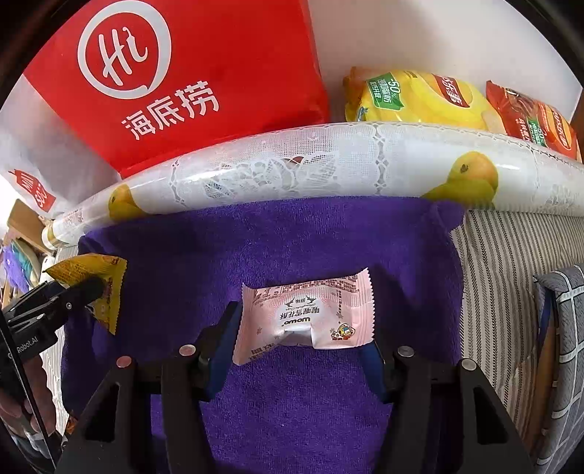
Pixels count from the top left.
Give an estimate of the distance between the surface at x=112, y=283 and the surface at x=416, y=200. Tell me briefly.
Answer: Straight line: 9.1 in.
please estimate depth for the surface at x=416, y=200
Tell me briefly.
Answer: 4.4 in from the camera.
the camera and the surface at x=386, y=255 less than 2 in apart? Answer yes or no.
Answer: no
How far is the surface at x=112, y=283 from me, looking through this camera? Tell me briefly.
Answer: It's roughly 5.7 in from the lens.
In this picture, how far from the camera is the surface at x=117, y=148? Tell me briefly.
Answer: Looks like 6.2 in.
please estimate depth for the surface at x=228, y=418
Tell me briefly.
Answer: Roughly 4.3 in from the viewpoint.
